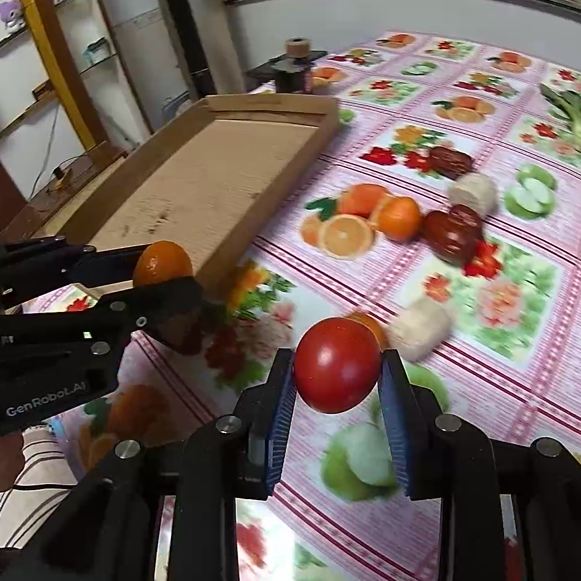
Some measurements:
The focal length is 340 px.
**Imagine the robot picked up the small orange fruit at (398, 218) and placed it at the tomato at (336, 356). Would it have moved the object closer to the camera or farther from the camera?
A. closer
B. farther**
A. closer

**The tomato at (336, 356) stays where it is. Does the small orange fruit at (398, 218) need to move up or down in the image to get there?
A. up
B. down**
B. down

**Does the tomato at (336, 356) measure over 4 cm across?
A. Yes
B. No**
B. No

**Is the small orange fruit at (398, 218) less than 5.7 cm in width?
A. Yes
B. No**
A. Yes

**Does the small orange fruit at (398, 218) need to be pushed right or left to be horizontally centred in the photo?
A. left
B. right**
A. left

